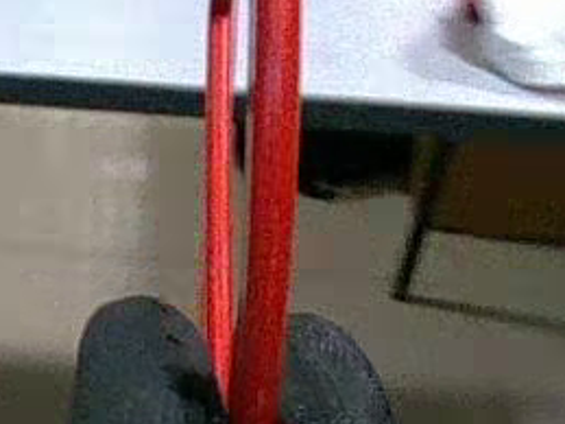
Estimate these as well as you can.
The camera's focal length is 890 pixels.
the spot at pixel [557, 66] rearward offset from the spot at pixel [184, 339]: 14 in
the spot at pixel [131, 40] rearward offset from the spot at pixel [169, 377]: 15 in
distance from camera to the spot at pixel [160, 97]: 16 in
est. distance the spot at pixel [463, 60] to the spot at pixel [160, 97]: 6 in
